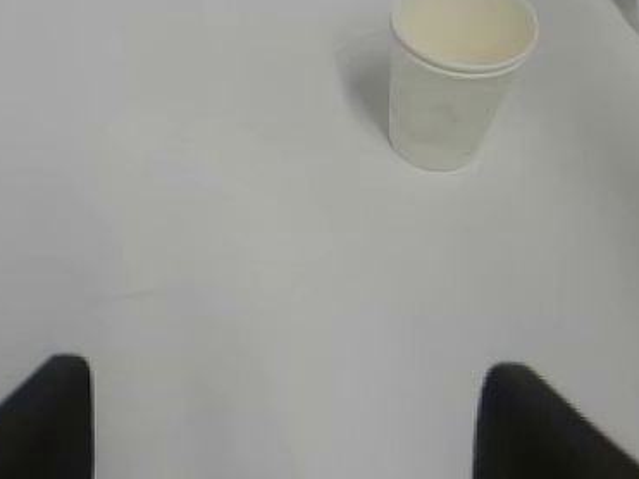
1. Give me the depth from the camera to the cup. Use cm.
44.0 centimeters
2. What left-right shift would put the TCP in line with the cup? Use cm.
right by 9.2 centimeters
